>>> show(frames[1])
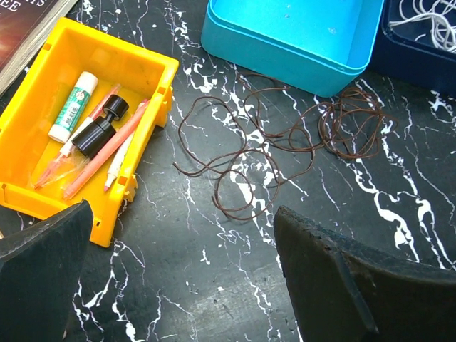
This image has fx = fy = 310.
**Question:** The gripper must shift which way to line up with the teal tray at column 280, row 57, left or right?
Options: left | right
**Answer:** right

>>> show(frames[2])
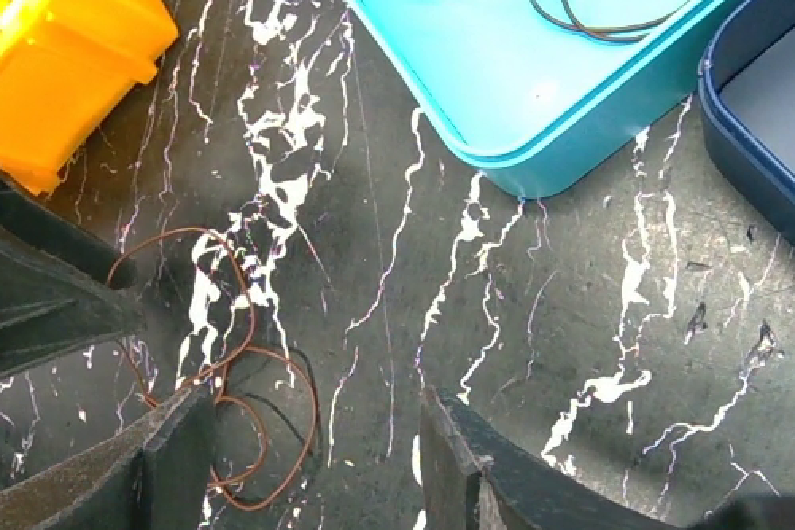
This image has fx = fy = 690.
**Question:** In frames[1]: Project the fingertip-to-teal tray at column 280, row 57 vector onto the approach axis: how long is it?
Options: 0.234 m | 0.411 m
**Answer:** 0.234 m

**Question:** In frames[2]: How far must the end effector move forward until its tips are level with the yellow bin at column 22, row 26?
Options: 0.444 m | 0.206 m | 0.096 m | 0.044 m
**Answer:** 0.206 m

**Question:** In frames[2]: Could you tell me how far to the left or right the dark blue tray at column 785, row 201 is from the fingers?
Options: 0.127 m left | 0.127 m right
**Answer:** 0.127 m right

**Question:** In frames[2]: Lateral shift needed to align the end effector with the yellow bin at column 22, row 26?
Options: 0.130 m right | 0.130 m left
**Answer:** 0.130 m left

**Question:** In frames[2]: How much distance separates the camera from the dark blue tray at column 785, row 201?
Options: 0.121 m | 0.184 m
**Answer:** 0.184 m

